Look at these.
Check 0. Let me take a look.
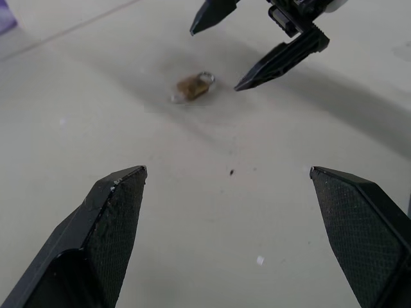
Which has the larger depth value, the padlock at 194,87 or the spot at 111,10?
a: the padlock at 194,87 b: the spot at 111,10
b: the spot at 111,10
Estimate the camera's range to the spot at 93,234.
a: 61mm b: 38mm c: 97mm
a: 61mm
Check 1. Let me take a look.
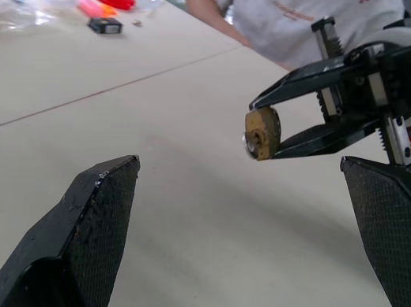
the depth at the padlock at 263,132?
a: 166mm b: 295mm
a: 166mm
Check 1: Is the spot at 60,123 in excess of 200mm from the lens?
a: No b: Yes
b: Yes
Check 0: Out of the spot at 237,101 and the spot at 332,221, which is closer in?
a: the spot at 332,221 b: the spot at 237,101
a: the spot at 332,221
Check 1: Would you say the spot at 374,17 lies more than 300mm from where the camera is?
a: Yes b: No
a: Yes
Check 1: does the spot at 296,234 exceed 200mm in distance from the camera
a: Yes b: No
a: Yes
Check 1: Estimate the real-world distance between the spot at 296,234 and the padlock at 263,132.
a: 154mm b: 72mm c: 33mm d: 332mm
a: 154mm
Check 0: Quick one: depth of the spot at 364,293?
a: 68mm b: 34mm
a: 68mm
